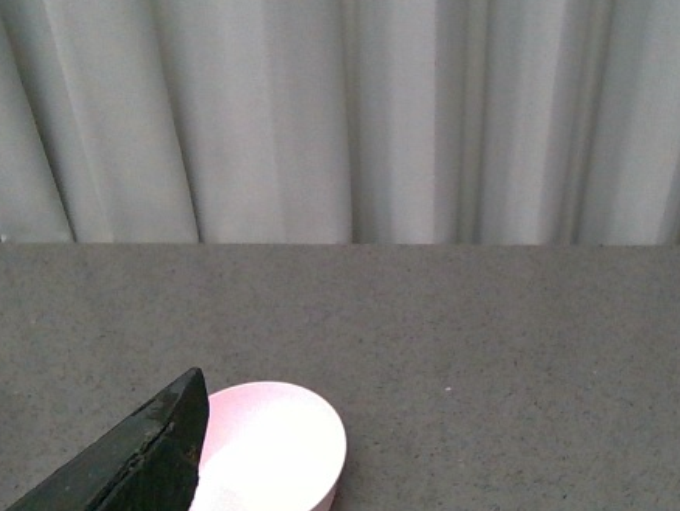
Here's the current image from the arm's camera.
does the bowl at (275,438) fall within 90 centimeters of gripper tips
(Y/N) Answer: Y
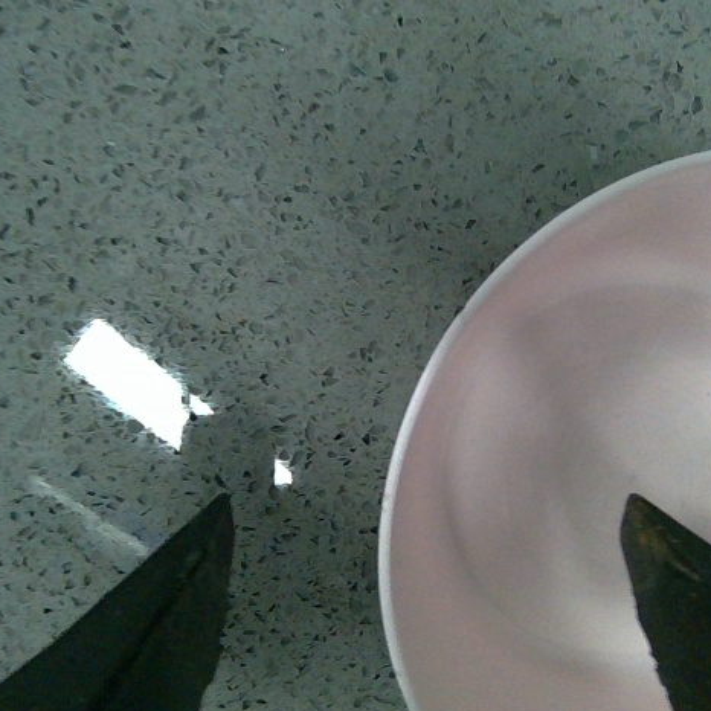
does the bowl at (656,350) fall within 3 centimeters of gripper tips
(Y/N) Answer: N
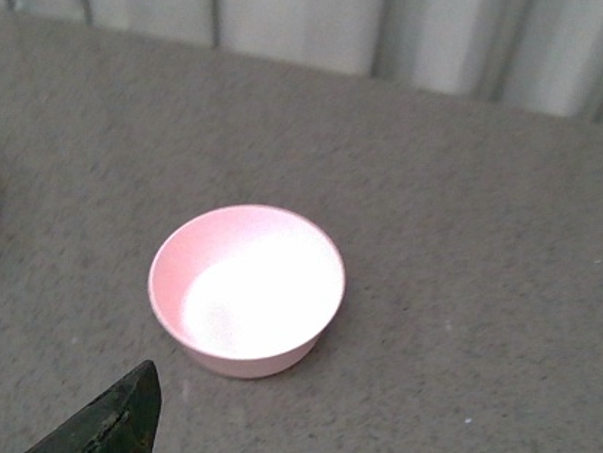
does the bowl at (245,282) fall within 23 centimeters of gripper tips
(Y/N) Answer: N
